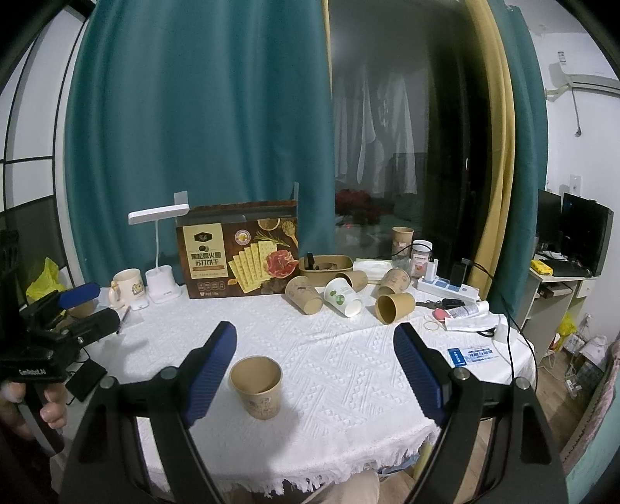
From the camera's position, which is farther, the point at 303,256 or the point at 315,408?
the point at 303,256

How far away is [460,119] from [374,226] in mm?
779

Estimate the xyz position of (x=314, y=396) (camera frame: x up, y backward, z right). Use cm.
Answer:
(-22.6, -34.7, 0.2)

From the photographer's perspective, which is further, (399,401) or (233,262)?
(233,262)

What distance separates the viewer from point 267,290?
664mm

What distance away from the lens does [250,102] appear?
569mm

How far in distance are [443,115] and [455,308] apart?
41.71 inches

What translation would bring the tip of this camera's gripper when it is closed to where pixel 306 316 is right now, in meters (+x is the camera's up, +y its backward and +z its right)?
(-0.101, -0.442, -0.018)

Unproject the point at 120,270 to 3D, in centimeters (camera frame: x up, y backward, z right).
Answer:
(-3.9, -65.1, -69.9)

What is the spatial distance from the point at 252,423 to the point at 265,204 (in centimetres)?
48.9

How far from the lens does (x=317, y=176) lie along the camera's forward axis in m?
0.649

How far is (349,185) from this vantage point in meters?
1.289

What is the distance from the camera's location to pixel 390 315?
53.4 centimetres

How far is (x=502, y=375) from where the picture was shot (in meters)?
0.317

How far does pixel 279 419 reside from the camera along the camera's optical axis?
302 millimetres

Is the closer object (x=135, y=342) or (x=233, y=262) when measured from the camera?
(x=135, y=342)

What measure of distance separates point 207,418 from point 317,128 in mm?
699

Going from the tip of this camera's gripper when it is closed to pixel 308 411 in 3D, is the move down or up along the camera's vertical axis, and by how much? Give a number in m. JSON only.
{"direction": "down", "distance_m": 0.201}

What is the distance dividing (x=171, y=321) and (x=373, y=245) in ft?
3.501

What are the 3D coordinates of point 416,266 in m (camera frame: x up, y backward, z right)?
(-0.023, -0.711, 0.331)

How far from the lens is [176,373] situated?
0.068m

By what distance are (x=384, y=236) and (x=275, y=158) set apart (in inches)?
34.20

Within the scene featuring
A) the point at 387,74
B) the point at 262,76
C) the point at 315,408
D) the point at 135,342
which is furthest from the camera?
the point at 387,74

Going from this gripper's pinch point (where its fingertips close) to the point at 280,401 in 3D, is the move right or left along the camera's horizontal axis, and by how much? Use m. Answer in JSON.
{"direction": "left", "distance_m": 0.055}

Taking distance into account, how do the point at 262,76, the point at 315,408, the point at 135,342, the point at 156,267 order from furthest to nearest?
the point at 156,267 > the point at 262,76 > the point at 135,342 > the point at 315,408

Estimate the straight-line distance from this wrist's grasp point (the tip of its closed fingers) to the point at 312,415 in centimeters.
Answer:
27.3

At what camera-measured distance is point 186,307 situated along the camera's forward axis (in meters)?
0.588
